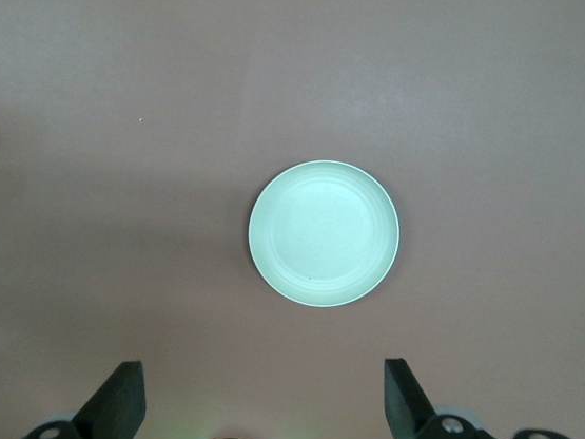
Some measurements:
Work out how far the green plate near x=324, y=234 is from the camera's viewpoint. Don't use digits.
Six hundred twenty-eight millimetres
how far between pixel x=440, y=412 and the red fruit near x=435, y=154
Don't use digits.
Not visible
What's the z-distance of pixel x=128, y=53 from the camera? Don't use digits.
Five hundred ninety-seven millimetres
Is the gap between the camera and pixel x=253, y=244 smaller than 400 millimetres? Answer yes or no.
No
